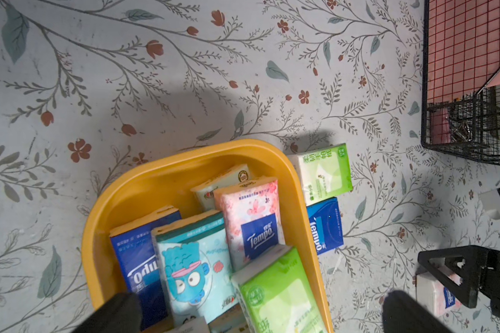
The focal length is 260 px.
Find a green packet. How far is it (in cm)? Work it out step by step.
Pixel: (271, 284)
Edge pixels: (248, 324), (314, 300)
Apparent span = sqrt((314 - 248)**2 + (324 - 300)**2) = 70 px
Actual span ~ 5.1 cm
Distance = focal length * actual span / apparent span = 260 * 5.1 / 70 = 18.9 cm
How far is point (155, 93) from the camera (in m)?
0.234
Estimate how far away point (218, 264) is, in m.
0.197
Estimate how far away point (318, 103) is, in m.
0.320
